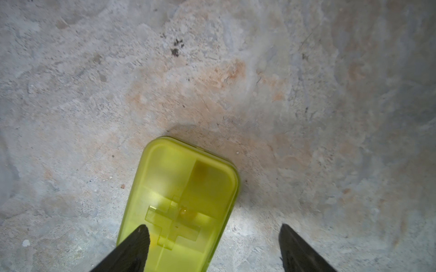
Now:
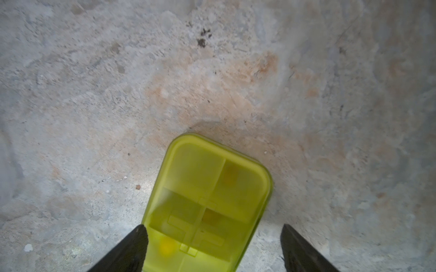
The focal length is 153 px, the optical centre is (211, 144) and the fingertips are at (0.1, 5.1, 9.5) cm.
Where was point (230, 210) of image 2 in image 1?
[203, 206]
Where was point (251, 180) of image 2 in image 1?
[221, 179]
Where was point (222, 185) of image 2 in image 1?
[194, 184]
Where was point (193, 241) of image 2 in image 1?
[169, 235]
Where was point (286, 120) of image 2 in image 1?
[255, 122]
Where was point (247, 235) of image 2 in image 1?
[219, 229]
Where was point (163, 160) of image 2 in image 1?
[140, 162]
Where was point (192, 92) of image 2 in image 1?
[168, 98]
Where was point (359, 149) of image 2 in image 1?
[324, 148]
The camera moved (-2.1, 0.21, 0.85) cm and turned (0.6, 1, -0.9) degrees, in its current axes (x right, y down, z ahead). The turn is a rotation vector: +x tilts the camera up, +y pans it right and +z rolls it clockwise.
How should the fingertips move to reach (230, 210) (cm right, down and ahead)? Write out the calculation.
In image 1: (203, 206)
Lens distortion: small
Corrected for the turn = (203, 206) rotated by (-0.6, -1, 0.9) degrees = (199, 208)
Parallax in x = 199 - 230 = -31 px
Pixels from centre = 199 - 211 = -12 px
Depth = (focal length * move right - pixels from centre * move ahead) / parallax = (153 * (-2.1) - (-12) * 0.85) / (-31) = (-321.3 - (-10.2)) / (-31) = -311.1 / (-31) = 10.0 cm
Right of the camera: about 1.3 cm
Down from the camera: about 4.1 cm
From the fingertips = (right, down, depth) - fingertips = (1.3, 4.1, 10.0) - (0.1, 5.1, 9.5) = (1.2, -1.0, 0.5) cm
Would the fingertips close on that exact spot? maybe
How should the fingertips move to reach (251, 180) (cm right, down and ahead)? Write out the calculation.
In image 1: (221, 179)
Lens distortion: small
Corrected for the turn = (221, 179) rotated by (-0.6, -1, 0.9) degrees = (218, 181)
Parallax in x = 218 - 251 = -33 px
Pixels from centre = 218 - 211 = 7 px
Depth = (focal length * move right - pixels from centre * move ahead) / parallax = (153 * (-2.1) - 7 * 0.85) / (-33) = (-321.3 - 5.95) / (-33) = -327.25 / (-33) = 9.9 cm
Right of the camera = (x - centre x) * depth / focal length = (251 - 211) * 9.9 / 153 = 2.6 cm
Down from the camera = (y - centre y) * depth / focal length = (180 - 144) * 9.9 / 153 = 2.3 cm
From the fingertips = (right, down, depth) - fingertips = (2.6, 2.3, 9.9) - (0.1, 5.1, 9.5) = (2.5, -2.8, 0.4) cm
Would the fingertips close on that exact spot? no
